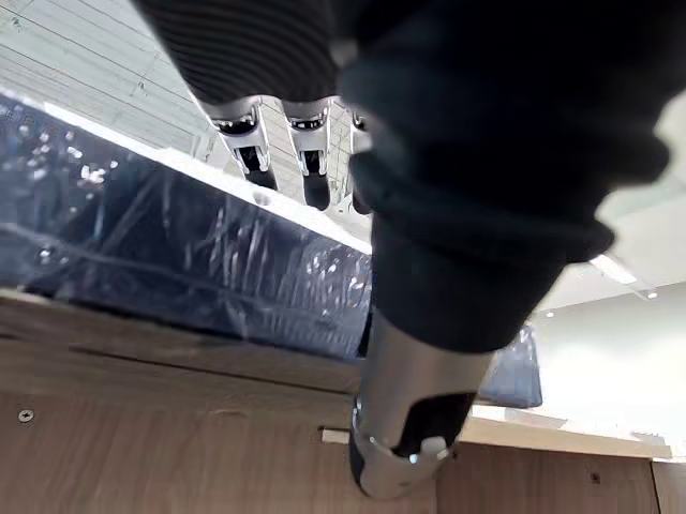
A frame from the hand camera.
Which is nearer in depth, the spot at pixel (44,134) or the spot at pixel (349,365)? spot at pixel (44,134)
Measure the spot at pixel (44,134) to the spot at pixel (394,62), straight line. I need it in m. Number only. 0.069
The spot at pixel (321,127) or the spot at pixel (11,150), which one's closer? spot at pixel (11,150)
How far away does the spot at pixel (394,62) sit from the point where this was shot? I need it in m. Number only. 0.053
Give me the depth of the spot at pixel (540,299). I need it in m. Number only. 0.070
What distance separates the spot at pixel (418,154) from the camera? I need it in m. Number only. 0.051
Please give distance of the spot at pixel (11,150) from the spot at pixel (540,299). I need it in m. Number only. 0.111
